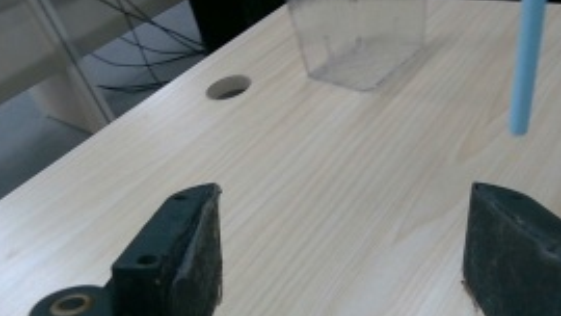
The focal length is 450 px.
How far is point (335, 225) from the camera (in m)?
0.299
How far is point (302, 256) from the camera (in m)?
0.284
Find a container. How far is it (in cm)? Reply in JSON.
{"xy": [356, 7], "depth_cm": 35.4}
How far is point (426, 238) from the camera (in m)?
0.278
